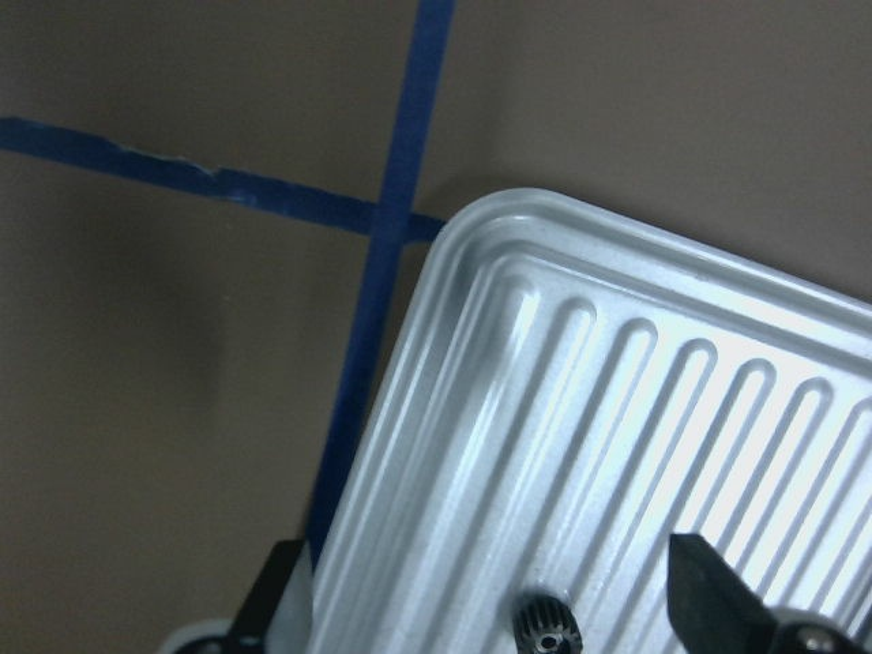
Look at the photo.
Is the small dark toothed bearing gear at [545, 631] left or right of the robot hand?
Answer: Right
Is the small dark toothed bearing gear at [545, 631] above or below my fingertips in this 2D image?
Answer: Below
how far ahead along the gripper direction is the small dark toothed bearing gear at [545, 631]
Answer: About 0.039 metres
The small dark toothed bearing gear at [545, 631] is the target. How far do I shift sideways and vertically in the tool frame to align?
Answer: 0.022 metres to the right, 0.043 metres down
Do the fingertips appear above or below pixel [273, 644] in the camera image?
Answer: Above
